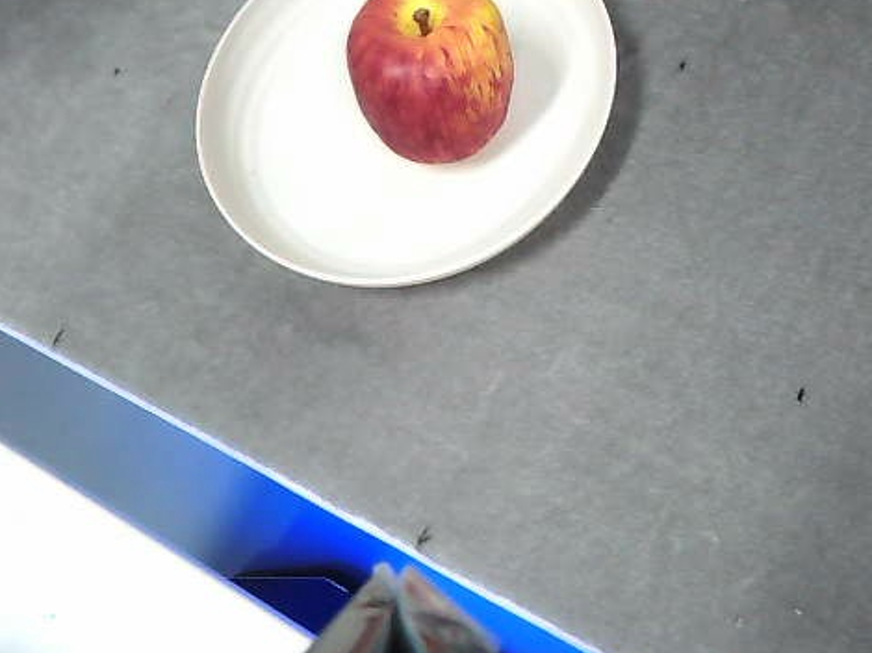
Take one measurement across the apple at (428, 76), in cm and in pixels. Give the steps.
True size ≈ 6.9 cm
Endpoints: (351, 76), (512, 76)
Apparent size = 512 − 351 = 161 px
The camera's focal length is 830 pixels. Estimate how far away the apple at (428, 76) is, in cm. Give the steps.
Depth = focal length × true size / apparent size = 830 × 6.9 / 161 = 35.6 cm
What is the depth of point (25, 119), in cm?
47.0
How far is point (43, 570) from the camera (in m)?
0.40
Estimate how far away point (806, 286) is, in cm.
34.4
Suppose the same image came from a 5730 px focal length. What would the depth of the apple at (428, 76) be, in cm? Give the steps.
Depth = focal length × true size / apparent size = 5730 × 6.9 / 161 = 245.6 cm
